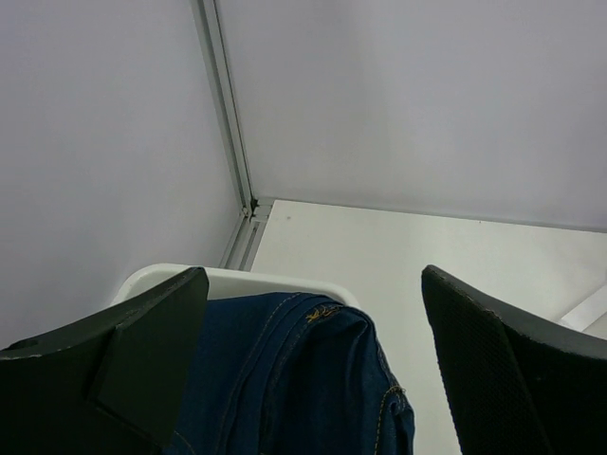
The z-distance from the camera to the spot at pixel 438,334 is 5.1 inches.
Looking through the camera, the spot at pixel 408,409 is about 10.5 inches away.
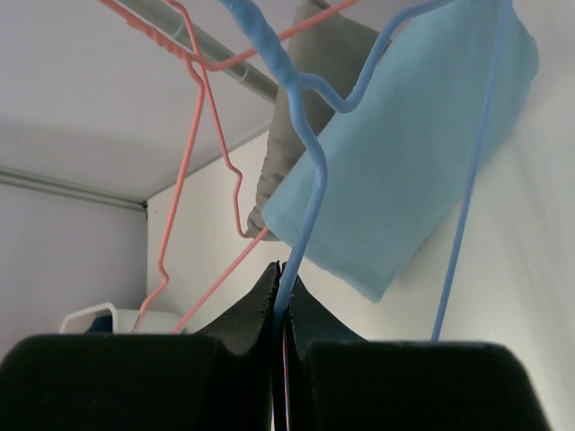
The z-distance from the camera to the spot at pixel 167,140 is 29.1 inches.
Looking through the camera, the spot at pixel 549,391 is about 14.4 inches away.
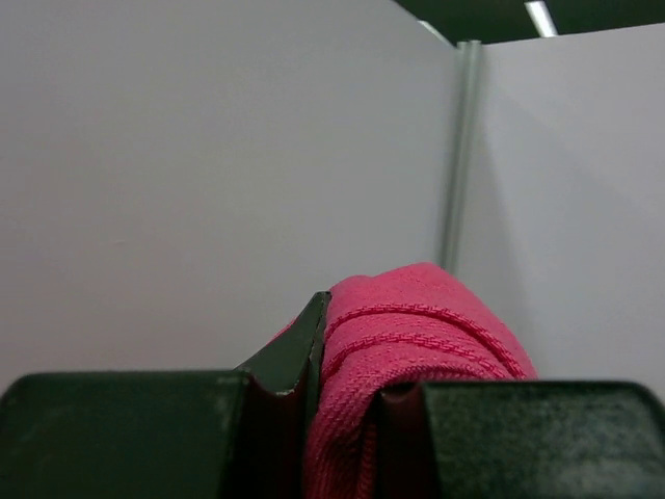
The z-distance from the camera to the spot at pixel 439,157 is 27.6 inches.
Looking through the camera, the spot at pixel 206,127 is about 13.3 inches away.
